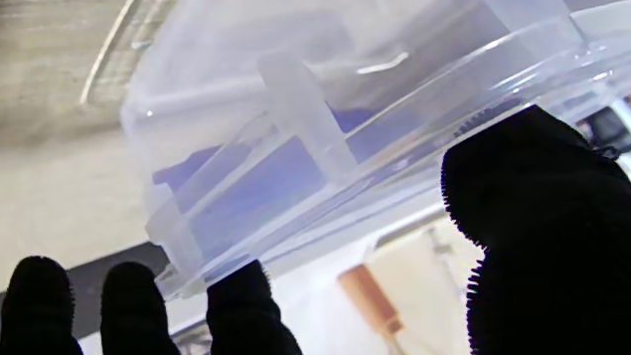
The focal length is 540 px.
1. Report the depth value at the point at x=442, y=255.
0.820 m.
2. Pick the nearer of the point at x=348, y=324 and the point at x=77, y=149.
The point at x=77, y=149.
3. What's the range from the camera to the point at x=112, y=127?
0.206 m.
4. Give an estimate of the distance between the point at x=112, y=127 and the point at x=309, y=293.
0.497 m.
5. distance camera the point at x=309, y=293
0.673 m.
